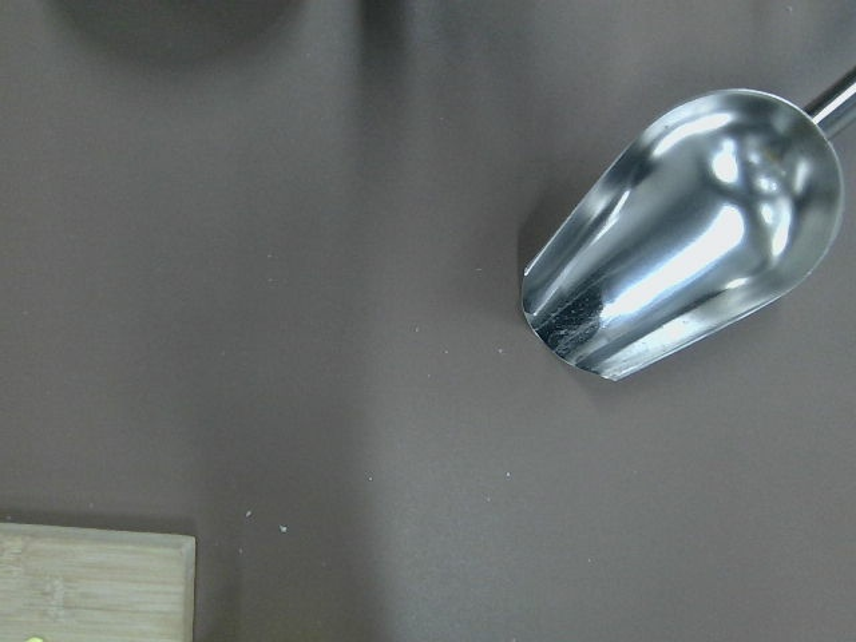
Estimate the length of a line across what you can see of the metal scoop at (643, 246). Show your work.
Actual span ≈ 15.2 cm
Edge pixels: (523, 309), (831, 148)
Span in the image = √((831 - 523)² + (309 - 148)²) = 348 px
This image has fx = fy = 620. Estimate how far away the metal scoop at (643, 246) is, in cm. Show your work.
Distance from the camera = focal length · actual span / span in the image = 620 · 15.2 / 348 = 27.1 cm
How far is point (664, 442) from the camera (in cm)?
31.1
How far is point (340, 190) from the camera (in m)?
0.307
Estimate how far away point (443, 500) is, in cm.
31.3
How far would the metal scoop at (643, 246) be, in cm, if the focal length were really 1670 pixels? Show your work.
Distance from the camera = focal length · actual span / span in the image = 1670 · 15.2 / 348 = 72.9 cm
